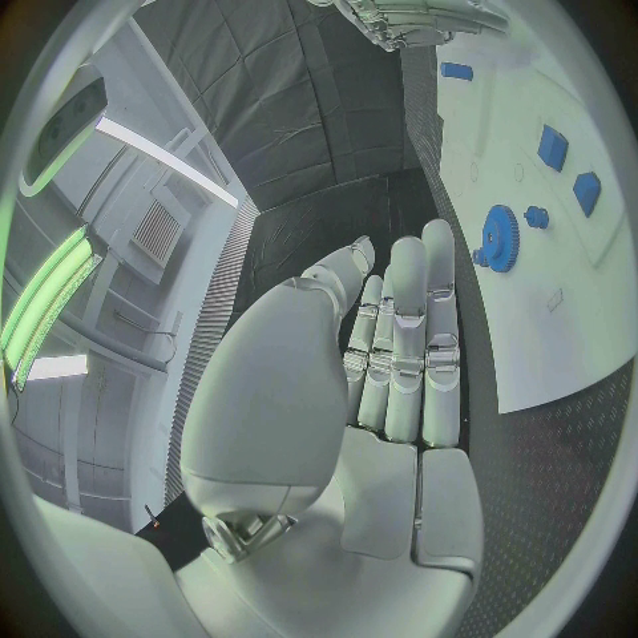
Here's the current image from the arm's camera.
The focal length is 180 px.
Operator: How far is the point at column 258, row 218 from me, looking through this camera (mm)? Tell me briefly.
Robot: 1336 mm from the camera.
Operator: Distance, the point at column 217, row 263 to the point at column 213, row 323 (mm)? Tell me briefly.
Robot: ~488 mm
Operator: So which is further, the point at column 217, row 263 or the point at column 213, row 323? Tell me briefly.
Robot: The point at column 217, row 263 is further away.
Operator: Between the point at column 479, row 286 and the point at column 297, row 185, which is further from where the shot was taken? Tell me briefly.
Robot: Probably the point at column 297, row 185.
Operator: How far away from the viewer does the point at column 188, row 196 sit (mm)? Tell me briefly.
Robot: 1642 mm or so.
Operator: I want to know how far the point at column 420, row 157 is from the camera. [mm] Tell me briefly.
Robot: Its depth is about 390 mm.
